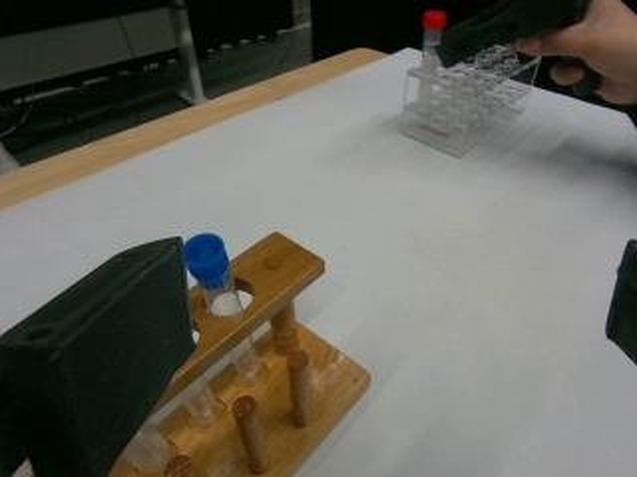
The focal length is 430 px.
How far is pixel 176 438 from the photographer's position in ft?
0.717

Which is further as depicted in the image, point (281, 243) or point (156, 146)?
point (156, 146)

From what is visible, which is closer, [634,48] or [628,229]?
[634,48]

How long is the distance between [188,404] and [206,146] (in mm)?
317

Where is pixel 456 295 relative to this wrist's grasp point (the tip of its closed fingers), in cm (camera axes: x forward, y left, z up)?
(19.3, -7.9, -3.4)

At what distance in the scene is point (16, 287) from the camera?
32.0 cm

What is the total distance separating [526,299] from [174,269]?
0.281 m

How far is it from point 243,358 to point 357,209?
0.647ft

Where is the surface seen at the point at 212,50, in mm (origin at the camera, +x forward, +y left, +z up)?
(2321, 555, 991)

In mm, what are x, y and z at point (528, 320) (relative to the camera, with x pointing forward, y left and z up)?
(285, -144, -57)

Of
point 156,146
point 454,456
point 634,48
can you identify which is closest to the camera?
point 454,456

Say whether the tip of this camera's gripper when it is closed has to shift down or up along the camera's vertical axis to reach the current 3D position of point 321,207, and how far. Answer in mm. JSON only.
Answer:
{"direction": "up", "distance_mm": 34}

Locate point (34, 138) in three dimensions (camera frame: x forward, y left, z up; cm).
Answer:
(169.2, 104.9, 37.4)

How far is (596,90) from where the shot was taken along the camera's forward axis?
0.372m

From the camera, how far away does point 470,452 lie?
0.728 feet

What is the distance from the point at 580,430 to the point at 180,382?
0.213m

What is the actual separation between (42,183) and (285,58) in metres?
2.070

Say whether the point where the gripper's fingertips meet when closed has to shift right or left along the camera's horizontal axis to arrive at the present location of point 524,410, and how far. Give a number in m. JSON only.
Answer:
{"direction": "right", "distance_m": 0.098}

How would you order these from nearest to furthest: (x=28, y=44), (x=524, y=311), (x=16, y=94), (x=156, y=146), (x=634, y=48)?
(x=524, y=311) → (x=634, y=48) → (x=156, y=146) → (x=28, y=44) → (x=16, y=94)

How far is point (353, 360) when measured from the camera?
24.9 centimetres

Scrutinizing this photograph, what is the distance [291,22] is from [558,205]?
8.362 feet

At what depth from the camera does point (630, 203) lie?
379mm

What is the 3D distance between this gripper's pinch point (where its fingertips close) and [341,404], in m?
0.146

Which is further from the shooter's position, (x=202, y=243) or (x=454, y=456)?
(x=454, y=456)

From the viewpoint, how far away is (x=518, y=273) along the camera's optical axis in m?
0.318

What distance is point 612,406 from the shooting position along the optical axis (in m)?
0.236

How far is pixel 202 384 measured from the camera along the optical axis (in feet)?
0.658
